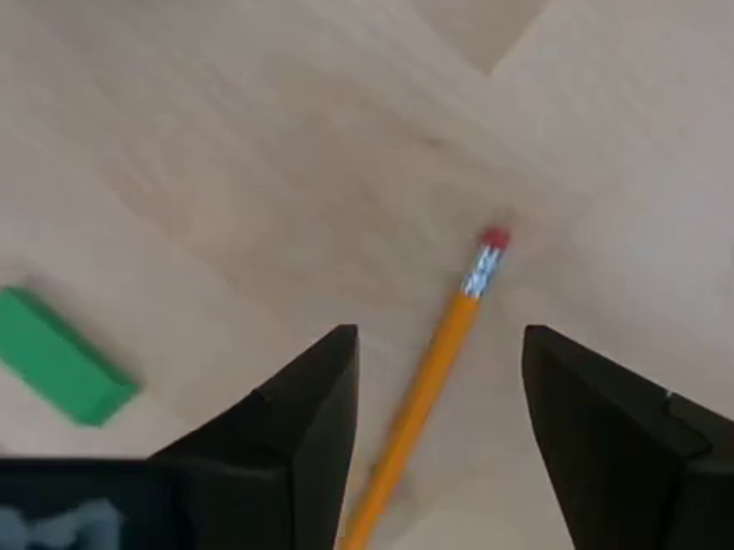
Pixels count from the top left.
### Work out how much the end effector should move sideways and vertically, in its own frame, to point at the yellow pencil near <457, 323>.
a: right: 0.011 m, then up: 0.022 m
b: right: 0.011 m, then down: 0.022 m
b: right: 0.011 m, then down: 0.022 m

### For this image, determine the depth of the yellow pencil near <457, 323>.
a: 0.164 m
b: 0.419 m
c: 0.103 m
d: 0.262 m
a: 0.164 m

